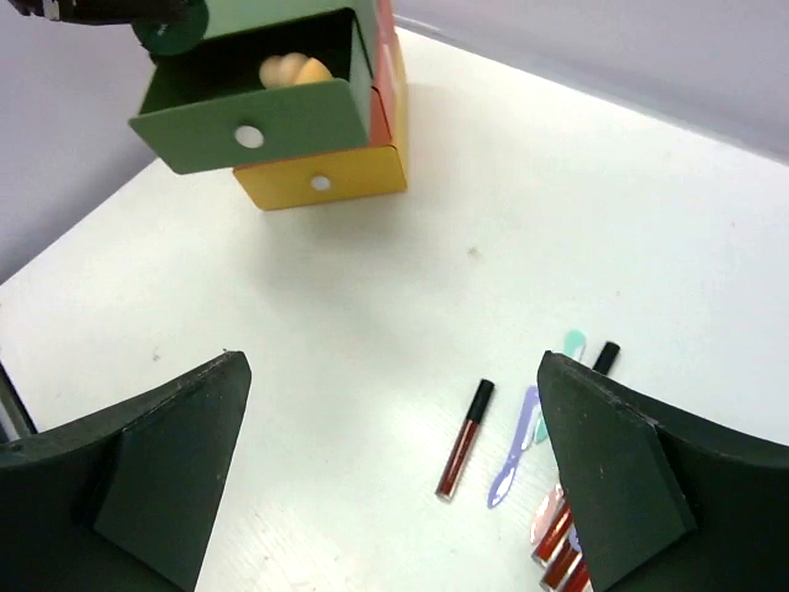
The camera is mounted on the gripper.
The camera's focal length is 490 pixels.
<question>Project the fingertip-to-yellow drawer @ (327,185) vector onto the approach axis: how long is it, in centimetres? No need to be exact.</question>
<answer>37</answer>
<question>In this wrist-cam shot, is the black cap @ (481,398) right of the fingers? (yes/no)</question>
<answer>yes</answer>
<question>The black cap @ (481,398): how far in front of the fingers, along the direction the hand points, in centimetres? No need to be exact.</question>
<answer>12</answer>
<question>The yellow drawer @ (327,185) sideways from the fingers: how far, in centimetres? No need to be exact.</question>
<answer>left: 7</answer>
